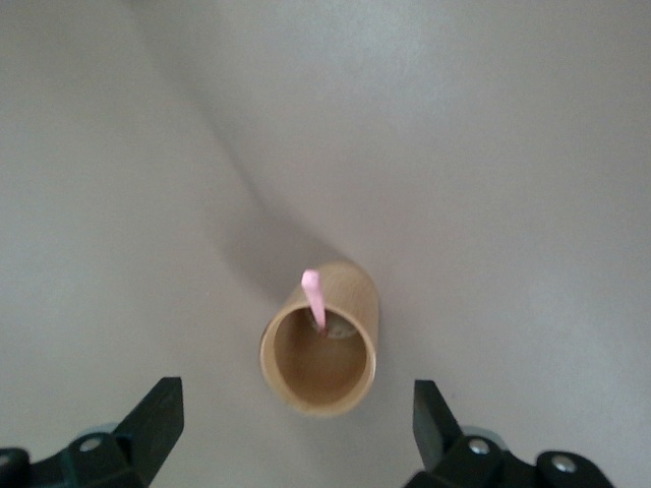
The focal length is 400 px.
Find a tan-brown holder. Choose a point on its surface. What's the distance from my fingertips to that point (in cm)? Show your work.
Where the fingertips would meet: at (302, 388), depth ≈ 16.4 cm
Tan-brown holder: at (321, 375), depth ≈ 30.9 cm
Forward = object depth - fingertip depth = 30.9 - 16.4 = 14.5 cm
Right of the fingertips ≈ 0.6 cm
Down from the fingertips ≈ 4.3 cm
Straight-line distance = √(forward² + right² + down²) = √(14.5² + 0.6² + 4.3²) = 15.1 cm
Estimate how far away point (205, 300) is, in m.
0.402
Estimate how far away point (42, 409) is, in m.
0.456
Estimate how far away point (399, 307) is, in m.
0.377
